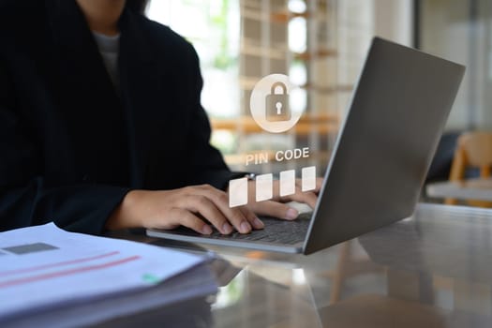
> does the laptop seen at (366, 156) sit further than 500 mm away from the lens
yes
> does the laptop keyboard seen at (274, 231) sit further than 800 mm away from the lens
yes
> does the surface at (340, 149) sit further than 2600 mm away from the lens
no
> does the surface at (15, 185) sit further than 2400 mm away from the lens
no
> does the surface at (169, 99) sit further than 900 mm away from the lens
yes
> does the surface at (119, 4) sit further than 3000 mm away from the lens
no
